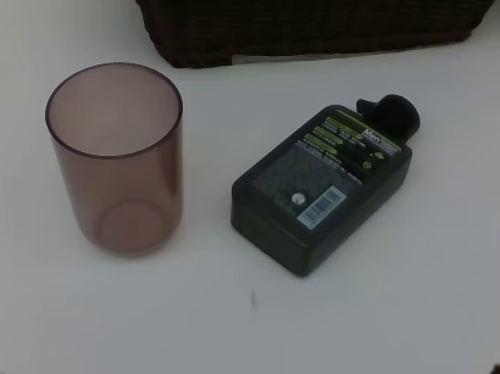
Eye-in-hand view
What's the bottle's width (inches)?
2.7
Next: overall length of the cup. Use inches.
4.3
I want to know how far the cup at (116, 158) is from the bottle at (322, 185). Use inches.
5.2
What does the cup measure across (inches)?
2.6
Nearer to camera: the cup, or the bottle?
cup
